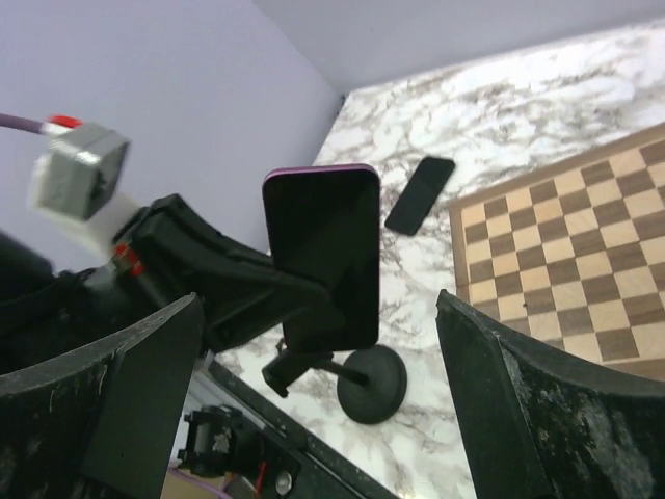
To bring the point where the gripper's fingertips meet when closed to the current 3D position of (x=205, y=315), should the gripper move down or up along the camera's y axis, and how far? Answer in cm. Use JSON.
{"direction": "down", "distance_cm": 2.1}

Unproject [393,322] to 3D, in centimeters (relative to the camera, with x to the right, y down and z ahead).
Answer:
(8.6, 10.5, 60.7)

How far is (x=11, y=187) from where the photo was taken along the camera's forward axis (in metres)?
0.628

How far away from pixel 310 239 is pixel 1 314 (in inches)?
7.03

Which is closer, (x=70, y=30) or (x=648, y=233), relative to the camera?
(x=648, y=233)

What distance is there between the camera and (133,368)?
10.0 cm

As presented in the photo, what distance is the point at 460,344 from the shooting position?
4.72 inches

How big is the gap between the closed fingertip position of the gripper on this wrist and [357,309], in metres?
0.142

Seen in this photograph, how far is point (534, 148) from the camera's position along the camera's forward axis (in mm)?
589

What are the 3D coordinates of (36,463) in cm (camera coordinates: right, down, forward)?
(-5.1, 3.6, 6.9)

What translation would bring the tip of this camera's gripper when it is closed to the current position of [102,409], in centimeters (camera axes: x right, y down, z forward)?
(-4.4, 1.4, -6.2)

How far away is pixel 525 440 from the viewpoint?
3.10 inches

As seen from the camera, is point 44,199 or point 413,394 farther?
point 413,394

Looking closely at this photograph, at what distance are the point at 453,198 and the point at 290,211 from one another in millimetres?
455

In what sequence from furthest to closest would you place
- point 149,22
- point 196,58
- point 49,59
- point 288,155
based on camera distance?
point 288,155 → point 196,58 → point 149,22 → point 49,59

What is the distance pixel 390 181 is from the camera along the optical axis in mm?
755

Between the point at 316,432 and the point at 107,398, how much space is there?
0.566 meters

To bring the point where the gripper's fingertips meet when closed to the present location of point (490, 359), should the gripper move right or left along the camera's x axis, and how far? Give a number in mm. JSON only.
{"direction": "right", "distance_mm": 43}

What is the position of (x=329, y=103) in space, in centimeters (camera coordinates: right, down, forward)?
(-1.4, -37.6, 103.4)

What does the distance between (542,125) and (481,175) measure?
0.362 feet

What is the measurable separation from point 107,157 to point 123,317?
0.097m

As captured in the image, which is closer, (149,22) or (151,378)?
(151,378)

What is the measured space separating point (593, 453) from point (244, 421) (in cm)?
69.7

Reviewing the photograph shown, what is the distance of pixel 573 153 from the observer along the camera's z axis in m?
0.544

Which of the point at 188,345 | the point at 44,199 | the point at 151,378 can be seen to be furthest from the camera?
the point at 44,199

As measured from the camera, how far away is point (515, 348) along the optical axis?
0.301 ft

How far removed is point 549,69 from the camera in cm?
63.8
